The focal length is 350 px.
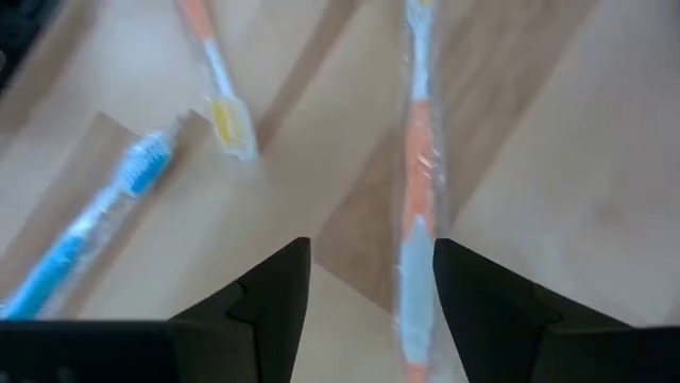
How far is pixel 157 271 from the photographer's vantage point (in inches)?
6.44

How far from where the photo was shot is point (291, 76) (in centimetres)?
16.4

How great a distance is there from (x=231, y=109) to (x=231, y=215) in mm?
49

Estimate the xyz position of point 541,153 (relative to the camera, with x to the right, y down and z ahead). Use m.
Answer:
(0.086, -0.017, 0.147)

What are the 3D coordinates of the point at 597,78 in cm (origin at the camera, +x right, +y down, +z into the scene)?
(11.0, -4.9, 14.6)

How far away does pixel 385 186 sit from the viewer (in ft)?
0.505

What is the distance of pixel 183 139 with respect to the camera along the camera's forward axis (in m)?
0.168

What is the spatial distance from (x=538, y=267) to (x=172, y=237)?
16.4 cm

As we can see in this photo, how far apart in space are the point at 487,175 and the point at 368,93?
0.064 metres

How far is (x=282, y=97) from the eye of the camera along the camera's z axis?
0.164m

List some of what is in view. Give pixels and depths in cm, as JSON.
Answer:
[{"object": "orange-and-white wrapped toothbrush", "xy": [418, 202], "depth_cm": 15.1}, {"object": "blue toothbrush", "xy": [96, 230], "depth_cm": 16.6}]

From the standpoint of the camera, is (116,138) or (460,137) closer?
(460,137)

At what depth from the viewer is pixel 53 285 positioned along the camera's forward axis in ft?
0.539

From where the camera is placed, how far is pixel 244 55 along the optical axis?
168 mm

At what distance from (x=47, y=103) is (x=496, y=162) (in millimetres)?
225

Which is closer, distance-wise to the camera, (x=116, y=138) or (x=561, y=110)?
(x=561, y=110)

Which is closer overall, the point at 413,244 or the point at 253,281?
the point at 253,281

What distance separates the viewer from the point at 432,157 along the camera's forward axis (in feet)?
0.499
